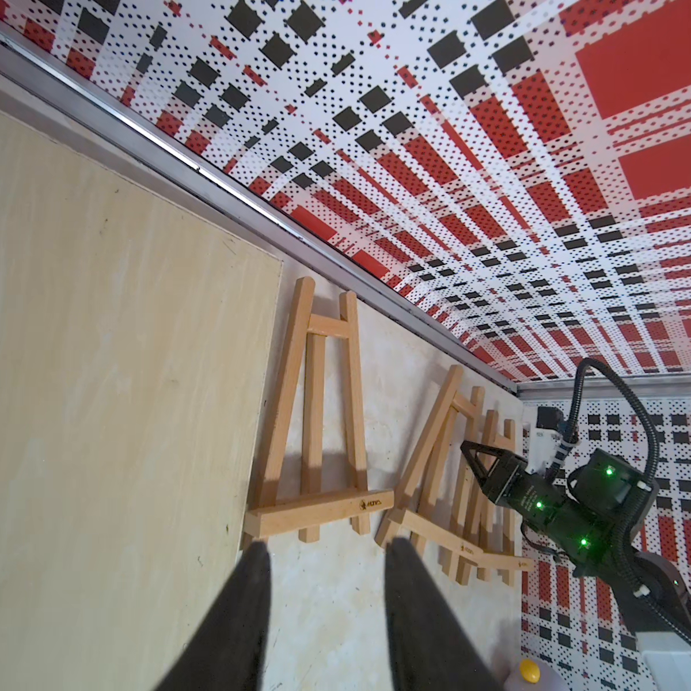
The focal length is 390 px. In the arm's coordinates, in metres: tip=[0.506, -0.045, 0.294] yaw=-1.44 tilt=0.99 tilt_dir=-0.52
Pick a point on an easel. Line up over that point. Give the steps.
Easel: at (299, 514)
Where the gripper would land: (80, 490)
Gap right in the image ≈ 0.184 m
Gap up in the image ≈ -0.029 m
Image right, in the arm's axes = (cos(yaw), sin(yaw)) = (cos(-1.44), sin(-1.44)) = (0.130, -0.991)
Image up, in the arm's axes = (-sin(yaw), cos(yaw)) = (0.991, 0.130)
Move = gap right * image right + gap up * image up = 0.184 * (0.130, -0.991) + (-0.029) * (0.991, 0.130) = (-0.005, -0.186) m
Target = tip + move = (0.506, -0.045) + (-0.005, -0.186) = (0.501, -0.231) m
Distance to move = sqrt((-0.005)^2 + (-0.186)^2) = 0.186 m
Lined up before moving (within 0.02 m)? 0.186 >= 0.02, so no
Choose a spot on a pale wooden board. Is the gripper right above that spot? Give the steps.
Pale wooden board: at (18, 329)
Where the gripper would land: (80, 490)
Gap right in the image ≈ -0.053 m
Gap up in the image ≈ 0.102 m
Image right, in the arm's axes = (cos(yaw), sin(yaw)) = (cos(-1.44), sin(-1.44)) = (0.130, -0.991)
Image up, in the arm's axes = (-sin(yaw), cos(yaw)) = (0.991, 0.130)
Move = gap right * image right + gap up * image up = -0.053 * (0.130, -0.991) + 0.102 * (0.991, 0.130) = (0.094, 0.066) m
Target = tip + move = (0.506, -0.045) + (0.094, 0.066) = (0.600, 0.021) m
Distance to move = sqrt(0.094^2 + 0.066^2) = 0.115 m
Lined up (within 0.02 m)? 0.115 >= 0.02, so no
